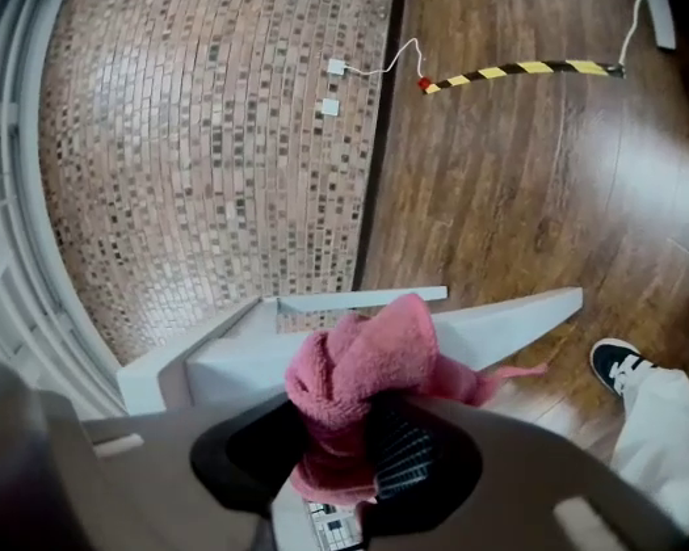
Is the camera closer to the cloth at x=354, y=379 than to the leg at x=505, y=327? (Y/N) Y
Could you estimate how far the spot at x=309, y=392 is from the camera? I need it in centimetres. 7.5 cm
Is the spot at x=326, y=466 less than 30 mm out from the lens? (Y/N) N
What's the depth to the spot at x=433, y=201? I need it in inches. 32.9 in
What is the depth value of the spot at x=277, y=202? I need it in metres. 1.123 m
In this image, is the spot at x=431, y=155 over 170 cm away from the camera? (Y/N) N
